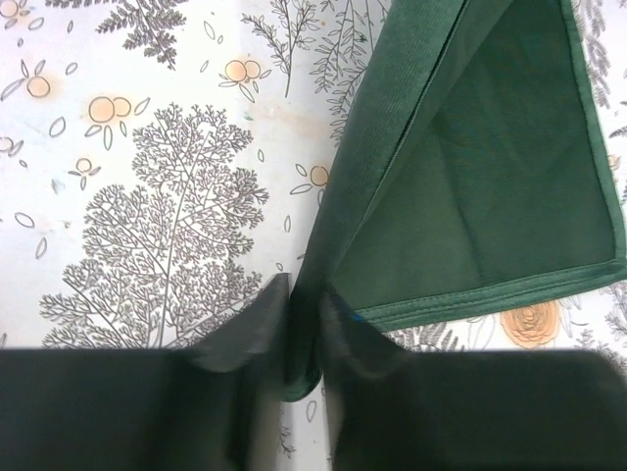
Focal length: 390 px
1. Tell me the distance from the viewpoint to the surface at 530,143. Round it.
0.21m
2. Find the depth of the surface at 236,16. Round it.
0.18m
3. Would you say the surface at 572,212 lies more than 0.12m from where the camera is? Answer yes or no.
Yes
4. distance from camera to the surface at 259,286? Round it.
0.16m
5. Estimate depth: the surface at 565,434. Round it.
0.03m
6. Measure the surface at 572,212 to the surface at 259,286, straight line. Round it.
0.18m
